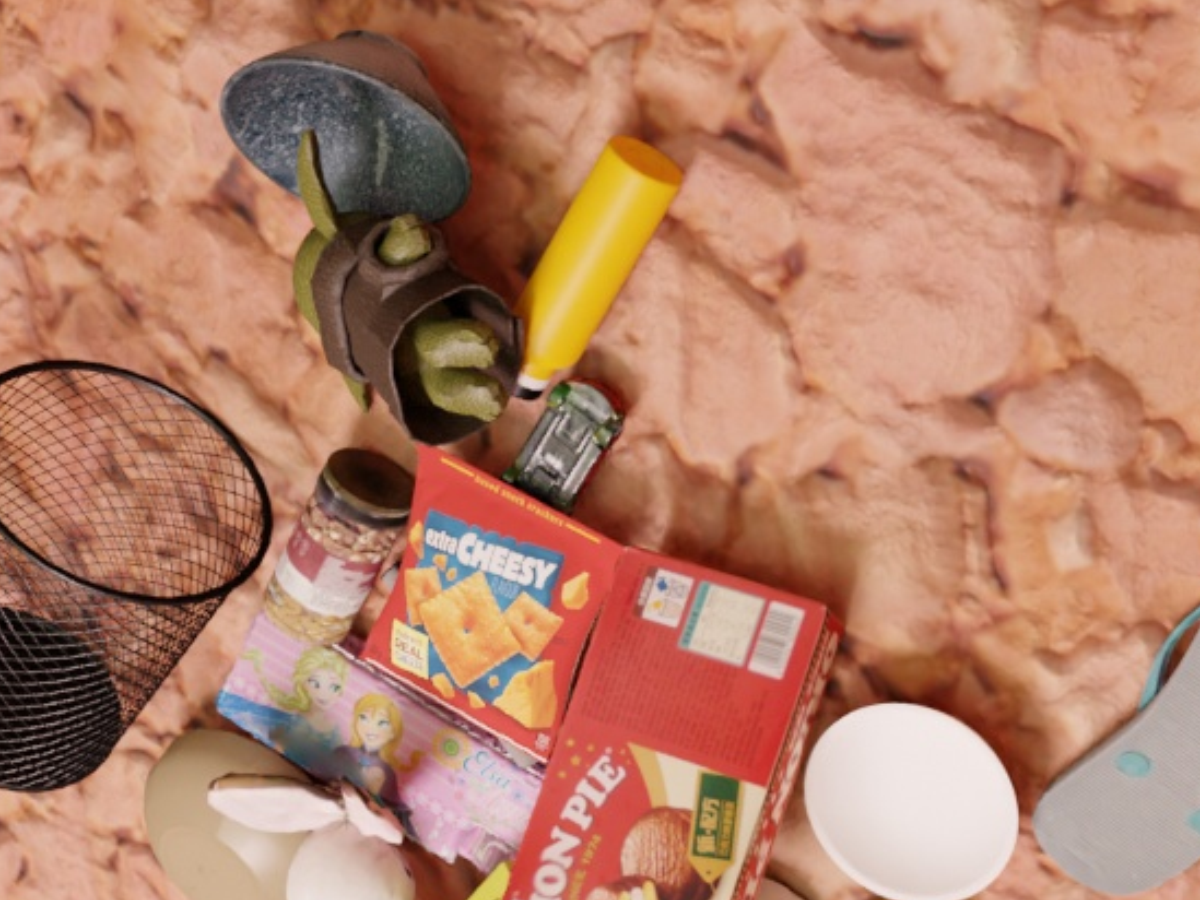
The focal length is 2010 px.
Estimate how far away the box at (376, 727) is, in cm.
117.8
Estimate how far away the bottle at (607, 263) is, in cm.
102.7
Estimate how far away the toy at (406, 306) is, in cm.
104.3
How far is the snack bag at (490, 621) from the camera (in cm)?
109.9
